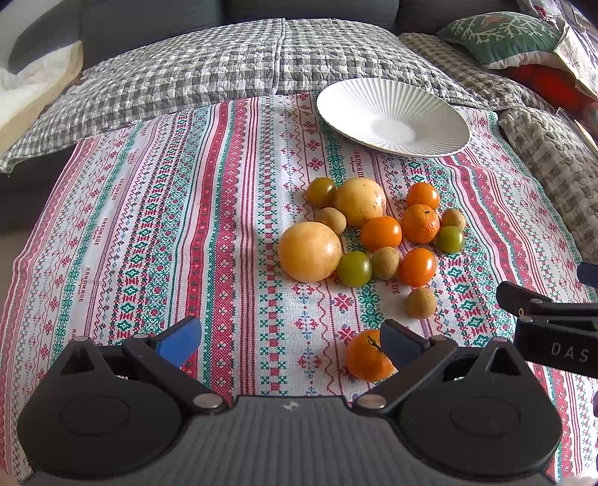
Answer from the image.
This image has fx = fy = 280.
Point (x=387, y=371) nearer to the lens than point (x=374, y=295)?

yes

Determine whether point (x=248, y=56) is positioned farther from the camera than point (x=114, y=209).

yes

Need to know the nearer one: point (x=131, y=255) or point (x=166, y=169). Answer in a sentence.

Of point (x=131, y=255) and point (x=166, y=169), the camera is closer to point (x=131, y=255).

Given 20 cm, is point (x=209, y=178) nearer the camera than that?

no

